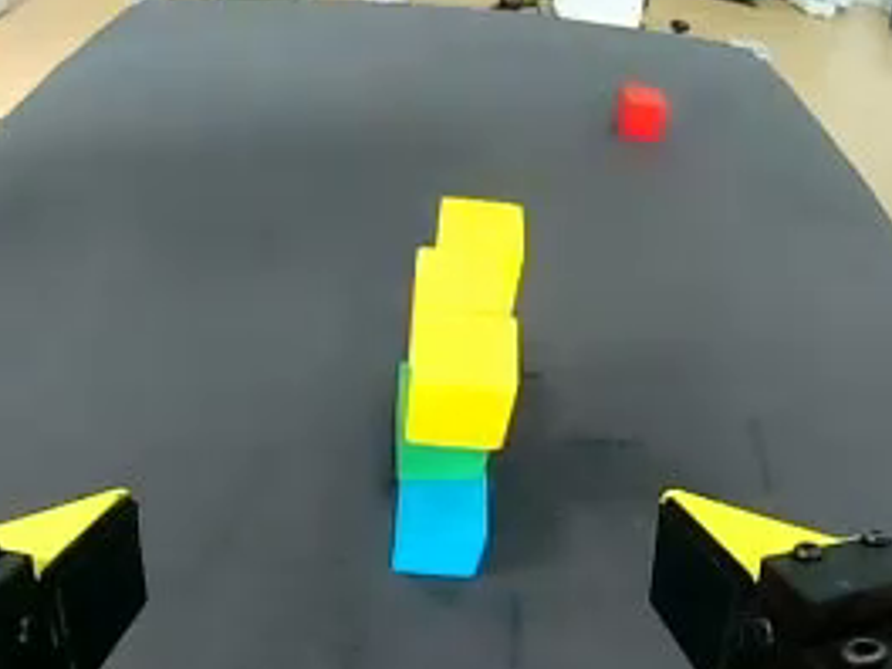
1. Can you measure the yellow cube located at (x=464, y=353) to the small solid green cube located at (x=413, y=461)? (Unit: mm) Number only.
51
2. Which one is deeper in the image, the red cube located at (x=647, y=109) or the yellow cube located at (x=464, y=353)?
red cube
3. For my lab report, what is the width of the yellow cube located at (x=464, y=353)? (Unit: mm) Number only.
31
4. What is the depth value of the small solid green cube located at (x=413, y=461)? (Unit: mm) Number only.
233
